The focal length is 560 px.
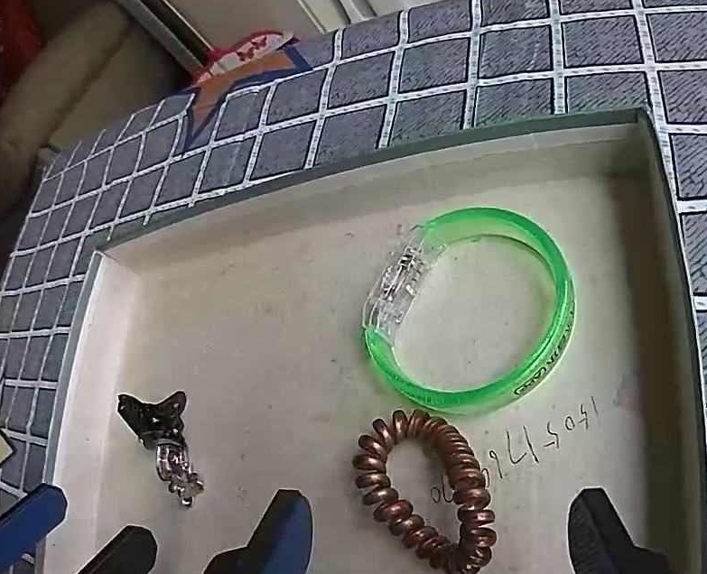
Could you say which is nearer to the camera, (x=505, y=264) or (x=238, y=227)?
(x=505, y=264)

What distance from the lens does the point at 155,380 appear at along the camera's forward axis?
10.82 inches

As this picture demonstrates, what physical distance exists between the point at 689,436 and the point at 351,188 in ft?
0.53

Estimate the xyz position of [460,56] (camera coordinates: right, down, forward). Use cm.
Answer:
(5.1, -12.0, 26.6)

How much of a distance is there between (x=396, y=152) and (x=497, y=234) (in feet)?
0.17

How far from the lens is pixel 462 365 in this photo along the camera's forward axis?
0.19 metres

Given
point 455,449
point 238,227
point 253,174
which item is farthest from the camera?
point 253,174

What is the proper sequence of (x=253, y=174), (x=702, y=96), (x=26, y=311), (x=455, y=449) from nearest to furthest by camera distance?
(x=455, y=449) → (x=702, y=96) → (x=253, y=174) → (x=26, y=311)

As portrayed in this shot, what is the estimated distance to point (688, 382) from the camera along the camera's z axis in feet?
0.44

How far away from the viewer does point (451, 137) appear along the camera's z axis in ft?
0.66

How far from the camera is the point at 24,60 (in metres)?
1.26

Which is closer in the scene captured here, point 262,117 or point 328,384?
point 328,384

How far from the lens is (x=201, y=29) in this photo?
106.8cm

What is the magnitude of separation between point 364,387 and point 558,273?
8.4cm

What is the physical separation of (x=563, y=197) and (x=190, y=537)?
0.21 m

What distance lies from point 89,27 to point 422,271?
4.014 feet

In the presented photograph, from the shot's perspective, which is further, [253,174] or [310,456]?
[253,174]

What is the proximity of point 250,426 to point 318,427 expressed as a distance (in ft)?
0.12

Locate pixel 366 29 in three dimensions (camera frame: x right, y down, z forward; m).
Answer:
(0.003, -0.156, 0.311)

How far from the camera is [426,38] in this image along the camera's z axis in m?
0.28

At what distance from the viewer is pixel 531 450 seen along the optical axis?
167 millimetres

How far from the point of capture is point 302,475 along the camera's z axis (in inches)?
8.11

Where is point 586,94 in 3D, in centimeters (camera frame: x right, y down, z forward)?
(9.9, -8.9, 22.1)
